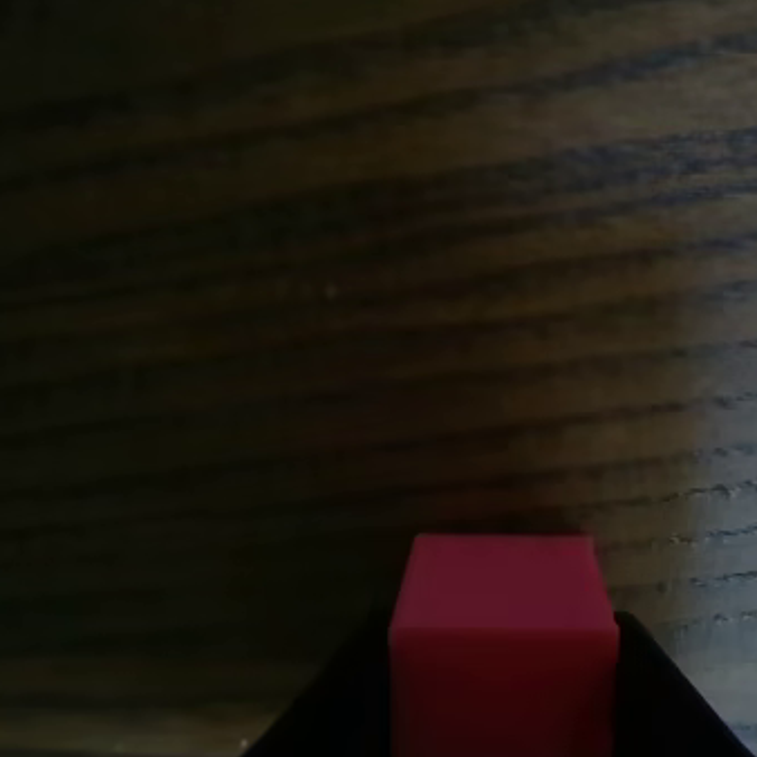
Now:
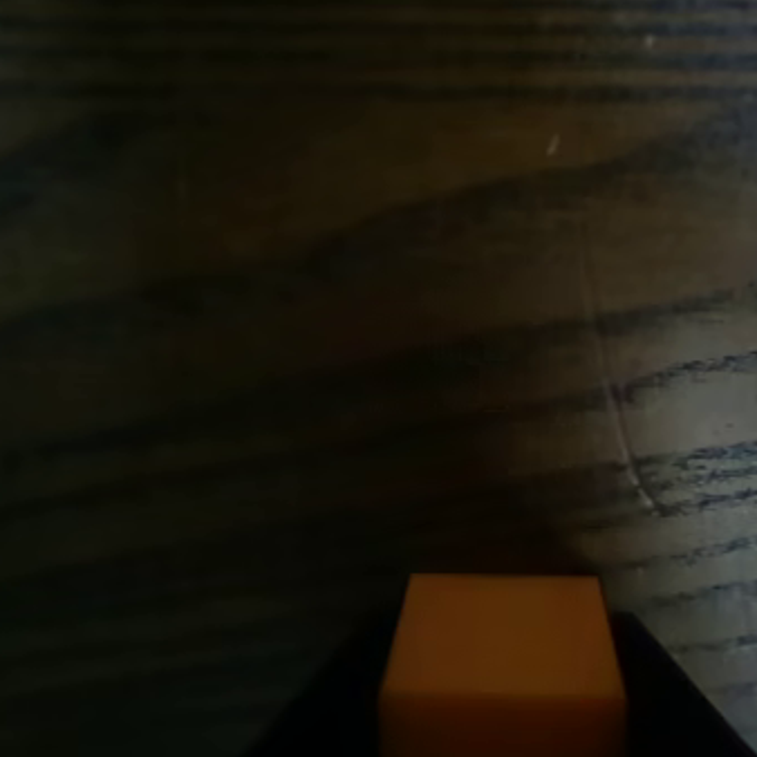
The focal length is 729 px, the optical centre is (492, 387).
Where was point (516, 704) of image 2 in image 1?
moved
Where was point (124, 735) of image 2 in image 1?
out of view
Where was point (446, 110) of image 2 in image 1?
out of view
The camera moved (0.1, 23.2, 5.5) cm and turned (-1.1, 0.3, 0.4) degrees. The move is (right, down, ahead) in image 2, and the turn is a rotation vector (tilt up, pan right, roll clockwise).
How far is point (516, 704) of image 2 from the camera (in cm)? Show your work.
In image 1: it moved, so can't triangulate
Estimated depth: about 7.5 cm
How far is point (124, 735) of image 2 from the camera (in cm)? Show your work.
In image 1: out of view, so can't triangulate
Estimated depth: about 10.3 cm
